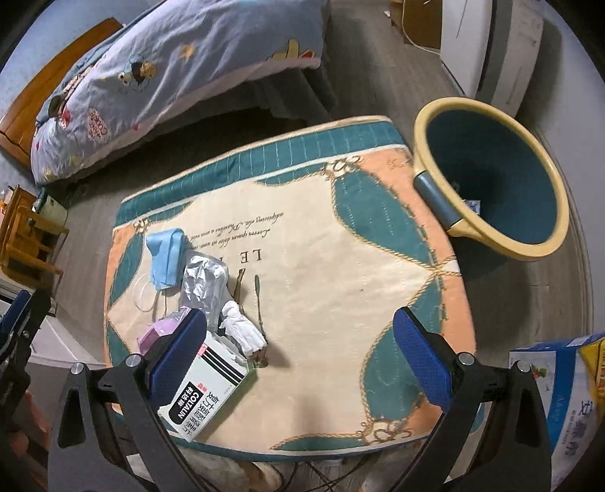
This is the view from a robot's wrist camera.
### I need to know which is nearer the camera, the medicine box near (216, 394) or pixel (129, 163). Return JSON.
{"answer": "medicine box near (216, 394)"}

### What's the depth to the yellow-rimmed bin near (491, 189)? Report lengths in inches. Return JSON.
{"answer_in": 13.0}

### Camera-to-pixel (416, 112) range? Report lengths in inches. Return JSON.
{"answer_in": 22.8}

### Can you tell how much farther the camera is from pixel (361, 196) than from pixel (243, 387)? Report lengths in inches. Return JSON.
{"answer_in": 1.8}

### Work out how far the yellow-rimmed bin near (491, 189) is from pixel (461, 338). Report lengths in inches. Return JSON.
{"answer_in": 13.4}

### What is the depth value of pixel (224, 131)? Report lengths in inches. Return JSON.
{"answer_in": 28.2}

